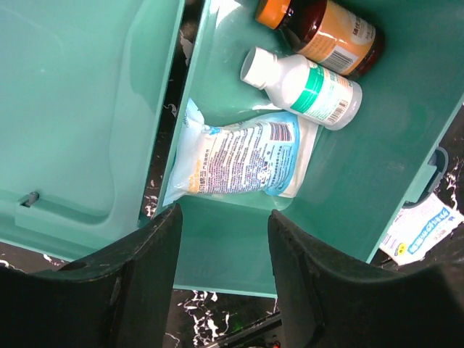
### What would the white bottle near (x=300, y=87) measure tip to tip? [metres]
0.102 metres.

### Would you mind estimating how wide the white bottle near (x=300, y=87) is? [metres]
0.041 metres.

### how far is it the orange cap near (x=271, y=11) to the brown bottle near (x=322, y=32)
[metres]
0.041 metres.

